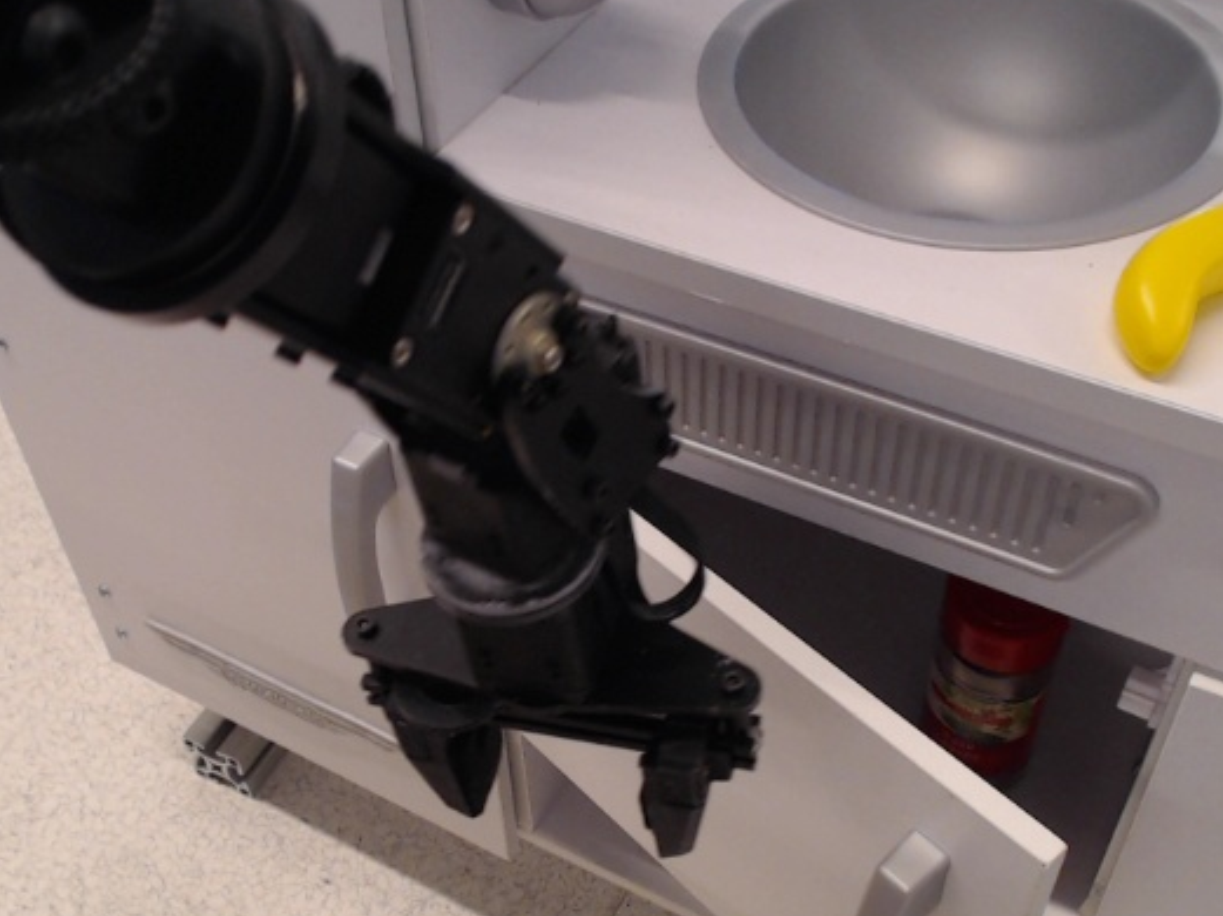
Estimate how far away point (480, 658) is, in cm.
32.3
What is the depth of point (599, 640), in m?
0.33
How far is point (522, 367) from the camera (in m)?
0.24
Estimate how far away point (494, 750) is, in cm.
39.5
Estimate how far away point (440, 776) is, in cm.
37.0
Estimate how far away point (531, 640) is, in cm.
31.1
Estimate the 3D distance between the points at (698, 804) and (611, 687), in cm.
3.9
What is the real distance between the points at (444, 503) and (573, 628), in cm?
4.3
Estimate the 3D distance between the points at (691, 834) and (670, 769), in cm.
3.5
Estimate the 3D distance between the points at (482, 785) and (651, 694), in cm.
8.2
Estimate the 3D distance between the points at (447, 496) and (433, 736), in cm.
9.1
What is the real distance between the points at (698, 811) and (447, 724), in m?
0.07
